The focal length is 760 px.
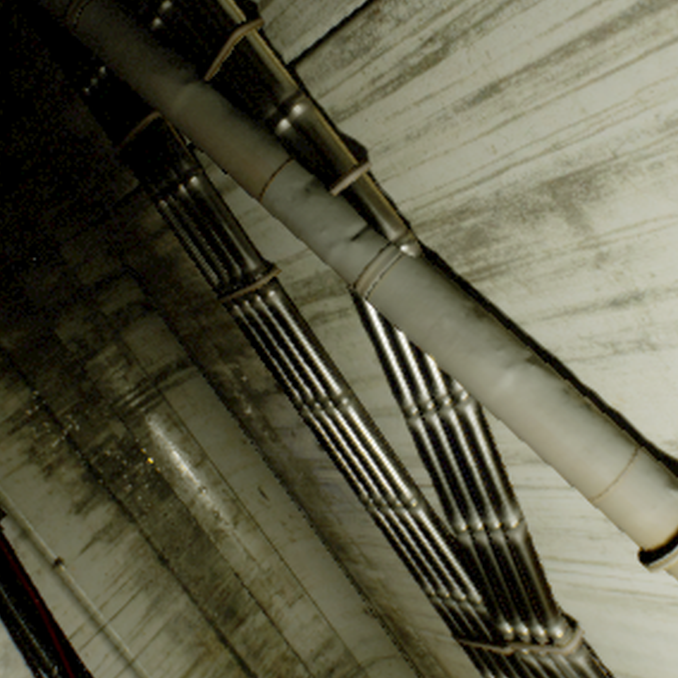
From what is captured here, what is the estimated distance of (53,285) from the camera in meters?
4.56

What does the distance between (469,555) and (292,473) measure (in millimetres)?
1401

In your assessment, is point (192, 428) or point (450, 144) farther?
point (192, 428)

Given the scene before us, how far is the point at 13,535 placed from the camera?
4337 millimetres

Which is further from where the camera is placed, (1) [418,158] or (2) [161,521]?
(2) [161,521]

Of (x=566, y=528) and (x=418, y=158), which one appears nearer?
(x=418, y=158)

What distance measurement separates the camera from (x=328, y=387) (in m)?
3.52

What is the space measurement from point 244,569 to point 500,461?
2.52 meters

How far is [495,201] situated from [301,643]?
3746mm

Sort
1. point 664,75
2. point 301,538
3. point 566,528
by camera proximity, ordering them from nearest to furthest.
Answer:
1. point 664,75
2. point 566,528
3. point 301,538

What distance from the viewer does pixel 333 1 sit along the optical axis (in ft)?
7.52

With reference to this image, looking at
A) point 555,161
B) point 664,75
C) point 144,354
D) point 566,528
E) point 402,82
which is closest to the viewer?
point 664,75

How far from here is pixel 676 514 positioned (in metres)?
2.40

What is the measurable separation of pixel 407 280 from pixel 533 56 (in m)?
0.86

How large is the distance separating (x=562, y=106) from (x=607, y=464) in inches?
44.7

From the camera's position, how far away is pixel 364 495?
3.94m

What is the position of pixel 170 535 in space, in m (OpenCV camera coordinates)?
(-0.99, 1.14, 4.82)

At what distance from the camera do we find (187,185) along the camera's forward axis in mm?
3258

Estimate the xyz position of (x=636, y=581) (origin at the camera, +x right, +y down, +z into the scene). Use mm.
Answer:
(1176, 931, 3094)

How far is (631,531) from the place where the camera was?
2.47 m

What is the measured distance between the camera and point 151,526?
4758mm

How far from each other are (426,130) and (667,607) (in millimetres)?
2091

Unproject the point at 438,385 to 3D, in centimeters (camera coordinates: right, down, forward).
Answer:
(38, 16, 291)
